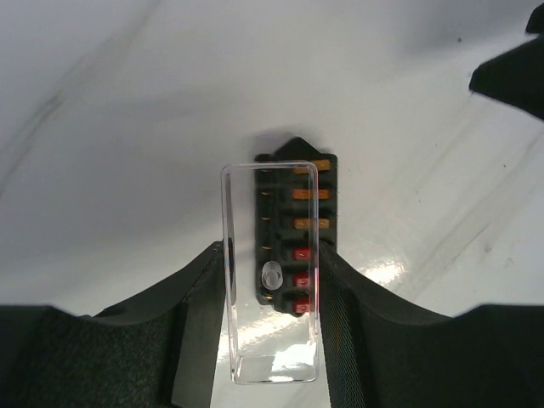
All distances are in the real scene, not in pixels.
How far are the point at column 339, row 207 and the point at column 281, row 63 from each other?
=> Roughly 10.0cm.
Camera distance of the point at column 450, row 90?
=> Approximately 22.9cm.
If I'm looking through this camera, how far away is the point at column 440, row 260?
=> I'd estimate 24.2cm.
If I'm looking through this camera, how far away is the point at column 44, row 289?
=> I'd say 19.6cm.
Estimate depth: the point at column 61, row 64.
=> 18.5cm.
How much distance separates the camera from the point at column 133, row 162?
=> Roughly 19.8cm from the viewpoint.
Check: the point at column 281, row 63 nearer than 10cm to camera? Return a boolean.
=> False
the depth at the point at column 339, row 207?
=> That's 22.4cm.
